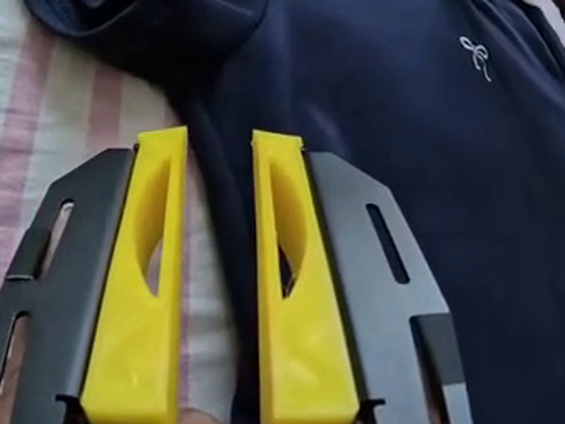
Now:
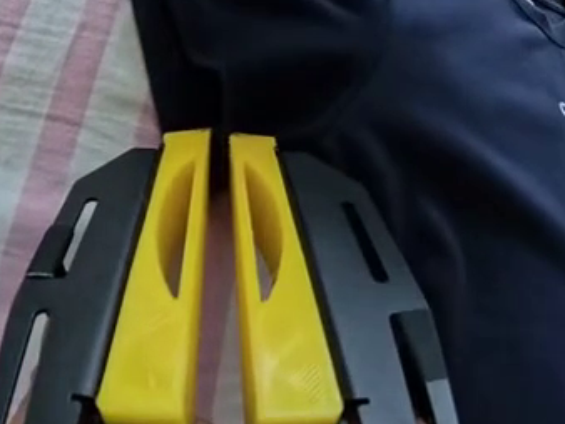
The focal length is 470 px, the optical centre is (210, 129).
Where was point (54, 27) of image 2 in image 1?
out of view
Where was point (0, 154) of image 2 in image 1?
out of view
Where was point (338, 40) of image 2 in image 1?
out of view
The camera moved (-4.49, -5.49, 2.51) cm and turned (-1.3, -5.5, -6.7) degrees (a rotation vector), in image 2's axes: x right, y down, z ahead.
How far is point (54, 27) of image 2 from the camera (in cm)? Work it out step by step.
In image 1: out of view, so can't triangulate
Depth ≈ 24.4 cm
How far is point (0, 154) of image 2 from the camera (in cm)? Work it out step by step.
In image 1: out of view, so can't triangulate
Depth ≈ 21.2 cm
